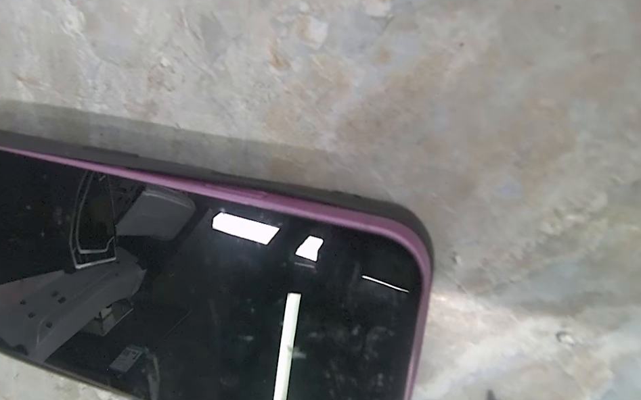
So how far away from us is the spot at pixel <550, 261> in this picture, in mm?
116 millimeters
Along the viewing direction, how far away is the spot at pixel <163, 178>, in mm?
125 millimeters
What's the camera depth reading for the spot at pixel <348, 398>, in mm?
132 millimeters
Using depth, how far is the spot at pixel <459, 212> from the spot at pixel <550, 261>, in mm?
25 millimeters
